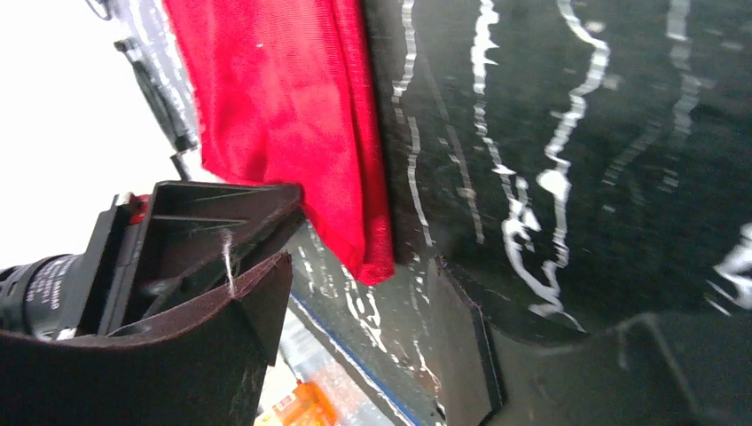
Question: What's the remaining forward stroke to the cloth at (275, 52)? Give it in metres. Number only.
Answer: 0.084

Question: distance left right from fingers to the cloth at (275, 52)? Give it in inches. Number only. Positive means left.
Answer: 1.4

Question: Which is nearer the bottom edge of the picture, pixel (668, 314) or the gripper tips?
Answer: pixel (668, 314)

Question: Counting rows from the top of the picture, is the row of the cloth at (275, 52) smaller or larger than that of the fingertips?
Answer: smaller

